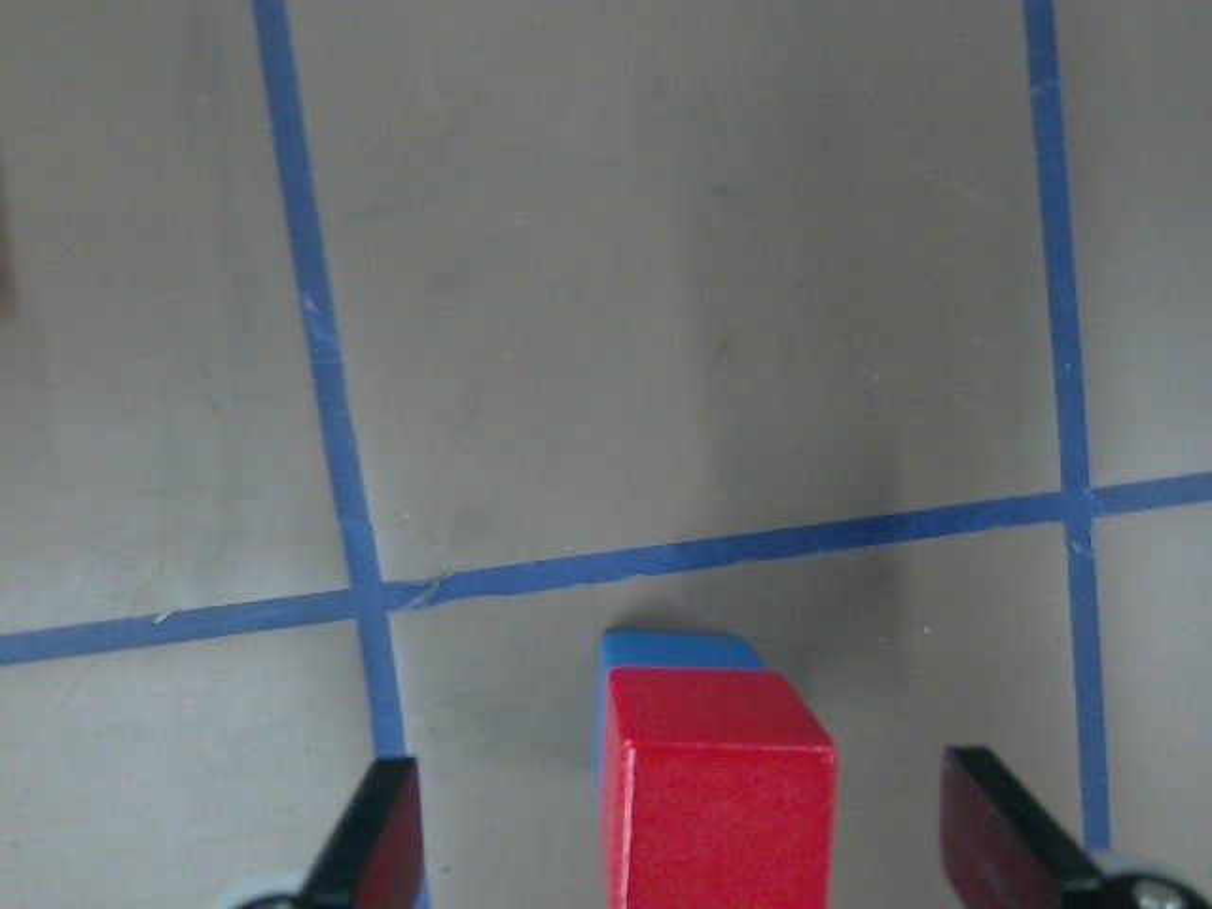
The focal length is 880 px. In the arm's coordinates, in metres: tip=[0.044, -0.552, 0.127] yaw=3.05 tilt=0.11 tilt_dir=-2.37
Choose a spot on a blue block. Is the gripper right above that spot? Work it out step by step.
Blue block: pixel (673, 652)
Going straight down, the gripper lands at: (621, 621)
Gap right in the picture ≈ 0.015 m
Gap up in the picture ≈ -0.006 m
Picture right, in the arm's axes = (cos(yaw), sin(yaw)) = (cos(3.05), sin(3.05)) = (-0.996, 0.091)
Picture up, in the arm's axes = (-sin(yaw), cos(yaw)) = (-0.091, -0.996)
Move = gap right × picture right + gap up × picture up = 0.015 × (-0.996, 0.091) + (-0.006) × (-0.091, -0.996) = (-0.014, 0.007) m
New position = tip + move = (0.044, -0.552) + (-0.014, 0.007) = (0.030, -0.545) m
Length of the move = √((-0.014)² + 0.007²) = 0.016 m
Lined up (within 0.02 m)? 0.016 < 0.02, so yes
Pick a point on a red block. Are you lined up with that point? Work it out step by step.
Red block: pixel (716, 784)
Going straight down, the gripper lands at: (621, 621)
Gap right in the picture ≈ 0.014 m
Gap up in the picture ≈ -0.017 m
Picture right, in the arm's axes = (cos(yaw), sin(yaw)) = (cos(3.05), sin(3.05)) = (-0.996, 0.091)
Picture up, in the arm's axes = (-sin(yaw), cos(yaw)) = (-0.091, -0.996)
Move = gap right × picture right + gap up × picture up = 0.014 × (-0.996, 0.091) + (-0.017) × (-0.091, -0.996) = (-0.012, 0.018) m
New position = tip + move = (0.044, -0.552) + (-0.012, 0.018) = (0.032, -0.534) m
Length of the move = √((-0.012)² + 0.018²) = 0.022 m
Lined up (within 0.02 m)? 0.022 ≥ 0.02, so no
